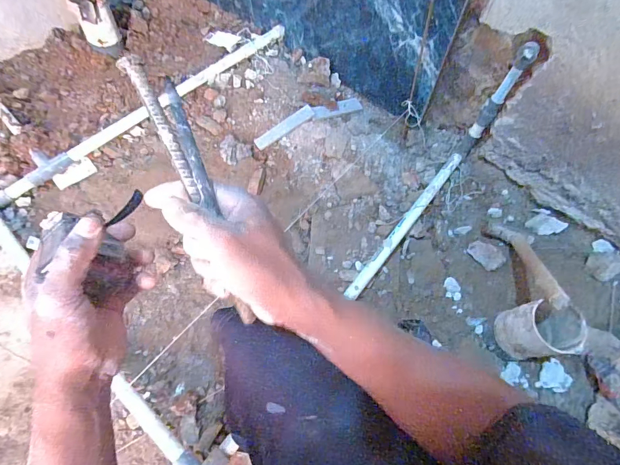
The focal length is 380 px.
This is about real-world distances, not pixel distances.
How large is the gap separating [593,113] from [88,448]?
875mm

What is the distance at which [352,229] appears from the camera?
2.908ft

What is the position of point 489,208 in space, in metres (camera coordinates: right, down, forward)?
(0.436, -0.059, 0.914)

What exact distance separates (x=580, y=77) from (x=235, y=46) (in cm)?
82.8

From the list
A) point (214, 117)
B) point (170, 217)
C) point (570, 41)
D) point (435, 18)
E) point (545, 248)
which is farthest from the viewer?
point (214, 117)

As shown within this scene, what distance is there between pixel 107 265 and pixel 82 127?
798 mm

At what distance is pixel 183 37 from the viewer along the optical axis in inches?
45.01

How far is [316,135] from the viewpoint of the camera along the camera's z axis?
962 mm

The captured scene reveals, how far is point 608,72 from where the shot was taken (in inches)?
24.52

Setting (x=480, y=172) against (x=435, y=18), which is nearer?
(x=435, y=18)

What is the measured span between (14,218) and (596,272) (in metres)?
1.304

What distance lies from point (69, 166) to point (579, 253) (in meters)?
1.209

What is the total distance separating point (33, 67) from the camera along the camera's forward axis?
1039 millimetres

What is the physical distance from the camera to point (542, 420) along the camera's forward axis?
0.279 meters

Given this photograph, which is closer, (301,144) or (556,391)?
(556,391)

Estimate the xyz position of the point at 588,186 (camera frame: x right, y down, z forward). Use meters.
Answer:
(0.584, -0.096, 0.786)

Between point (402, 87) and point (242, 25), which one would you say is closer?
point (402, 87)

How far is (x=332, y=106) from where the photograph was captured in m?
1.005

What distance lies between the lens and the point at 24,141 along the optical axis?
2.918 ft

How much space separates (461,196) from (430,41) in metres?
0.365

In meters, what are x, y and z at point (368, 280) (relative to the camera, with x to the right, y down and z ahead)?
(0.121, 0.100, 0.773)

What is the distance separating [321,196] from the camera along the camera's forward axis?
36.05 inches

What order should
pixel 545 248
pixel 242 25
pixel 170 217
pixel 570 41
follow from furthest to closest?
pixel 242 25 → pixel 545 248 → pixel 570 41 → pixel 170 217
